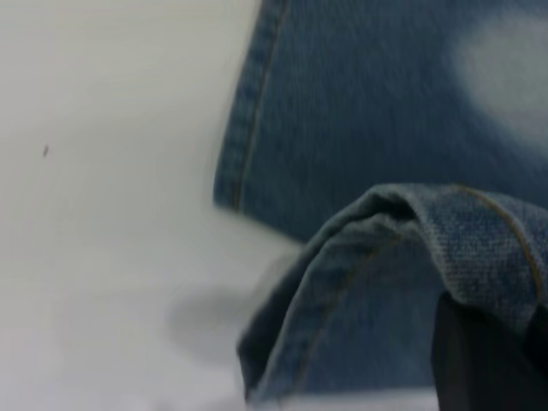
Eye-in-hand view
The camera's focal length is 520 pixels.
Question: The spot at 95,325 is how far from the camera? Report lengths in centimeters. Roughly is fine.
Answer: That's 25 centimeters.

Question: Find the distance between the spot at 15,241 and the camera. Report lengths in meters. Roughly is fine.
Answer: 0.26 meters.

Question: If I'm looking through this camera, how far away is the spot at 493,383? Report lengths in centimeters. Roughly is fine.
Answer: Estimated at 9 centimeters.

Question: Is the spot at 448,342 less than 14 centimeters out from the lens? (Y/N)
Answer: Y

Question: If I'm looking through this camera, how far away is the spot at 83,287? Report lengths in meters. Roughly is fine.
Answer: Roughly 0.25 meters from the viewpoint.

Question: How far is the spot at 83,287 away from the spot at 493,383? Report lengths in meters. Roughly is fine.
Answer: They're about 0.21 meters apart.

